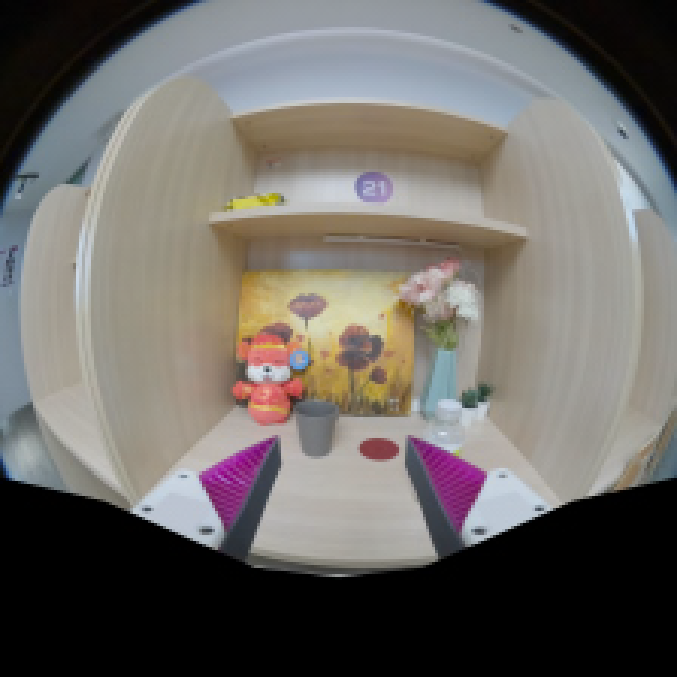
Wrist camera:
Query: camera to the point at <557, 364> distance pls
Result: The point at <557, 364> sits about 0.377 m away.
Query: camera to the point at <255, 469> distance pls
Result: The point at <255, 469> sits about 0.115 m away.
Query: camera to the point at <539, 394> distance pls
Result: The point at <539, 394> sits about 0.430 m away.
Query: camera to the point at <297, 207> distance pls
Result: The point at <297, 207> sits about 0.498 m away.
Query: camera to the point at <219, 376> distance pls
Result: The point at <219, 376> sits about 0.638 m away.
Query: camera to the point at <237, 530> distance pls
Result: The point at <237, 530> sits about 0.071 m away.
